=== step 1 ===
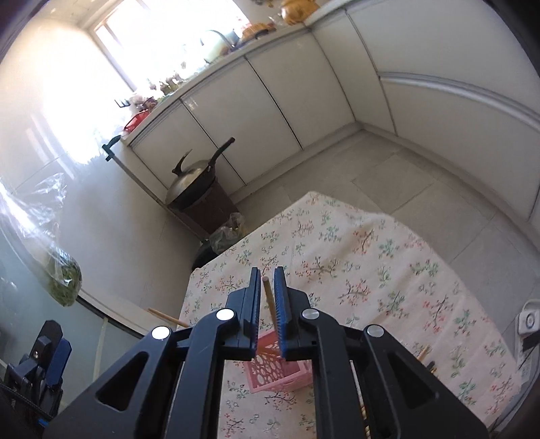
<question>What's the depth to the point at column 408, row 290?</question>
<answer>Approximately 260 mm</answer>
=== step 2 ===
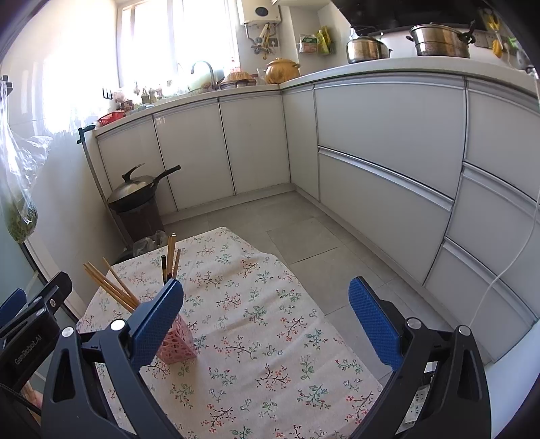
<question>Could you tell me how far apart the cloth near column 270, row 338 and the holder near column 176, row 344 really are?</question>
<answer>Approximately 170 mm</answer>
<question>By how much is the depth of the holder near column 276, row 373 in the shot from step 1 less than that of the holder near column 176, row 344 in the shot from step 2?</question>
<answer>39 mm</answer>
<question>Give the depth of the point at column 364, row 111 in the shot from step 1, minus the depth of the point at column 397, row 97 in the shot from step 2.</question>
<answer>499 mm</answer>
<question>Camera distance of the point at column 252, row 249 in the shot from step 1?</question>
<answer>Approximately 516 mm</answer>
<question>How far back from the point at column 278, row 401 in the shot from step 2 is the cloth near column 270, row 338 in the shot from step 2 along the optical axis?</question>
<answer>Approximately 108 mm</answer>
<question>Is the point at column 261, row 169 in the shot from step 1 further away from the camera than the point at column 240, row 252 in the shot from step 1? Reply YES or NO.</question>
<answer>YES</answer>
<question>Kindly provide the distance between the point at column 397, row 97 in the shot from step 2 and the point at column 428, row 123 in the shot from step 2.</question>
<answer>Approximately 132 mm</answer>
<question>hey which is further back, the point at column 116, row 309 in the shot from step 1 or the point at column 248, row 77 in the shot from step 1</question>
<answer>The point at column 248, row 77 in the shot from step 1</answer>
